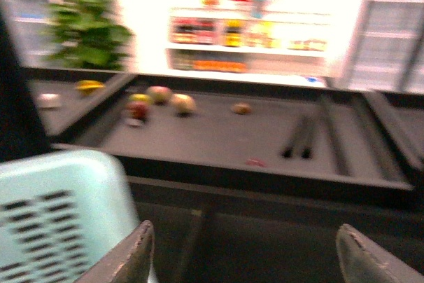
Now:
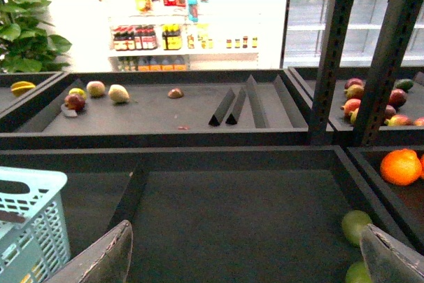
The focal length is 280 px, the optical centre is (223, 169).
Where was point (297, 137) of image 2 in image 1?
[391, 194]
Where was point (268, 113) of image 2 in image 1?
[350, 151]
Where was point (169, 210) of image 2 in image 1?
[242, 274]
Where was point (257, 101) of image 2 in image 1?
[337, 133]
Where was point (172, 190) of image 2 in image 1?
[244, 245]
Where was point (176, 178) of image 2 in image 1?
[248, 228]
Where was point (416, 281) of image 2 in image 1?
on the gripper
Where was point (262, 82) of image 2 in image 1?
[338, 103]
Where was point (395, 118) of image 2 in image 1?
out of view
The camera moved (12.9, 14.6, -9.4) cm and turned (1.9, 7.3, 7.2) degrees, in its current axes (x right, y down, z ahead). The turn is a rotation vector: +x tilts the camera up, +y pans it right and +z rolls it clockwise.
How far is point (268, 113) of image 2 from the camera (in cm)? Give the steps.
In image 1: (350, 151)
Lens distortion: small
Without the rotation = (350, 151) rotated by (-1.9, -7.3, -7.2) degrees = (306, 148)
Parallax in x = 306 - 268 = 38 px
Pixels from centre = 306 - 223 = 83 px
Depth = (focal length * move right - pixels from centre * move ahead) / parallax = (280 * 12.9 - 83 * (-9.4)) / 38 = (3612 - (-780.2)) / 38 = 4392.2 / 38 = 115.6 cm
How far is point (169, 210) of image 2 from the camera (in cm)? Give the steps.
In image 1: (242, 274)
Lens distortion: small
Without the rotation = (242, 274) rotated by (-1.9, -7.3, -7.2) degrees = (220, 283)
Parallax in y = 283 - 210 = 73 px
Pixels from centre = 283 - 169 = 114 px
Depth = (focal length * move down - pixels from centre * move ahead) / parallax = (280 * 14.6 - 114 * (-9.4)) / 73 = (4088 - (-1071.6)) / 73 = 5159.6 / 73 = 70.7 cm
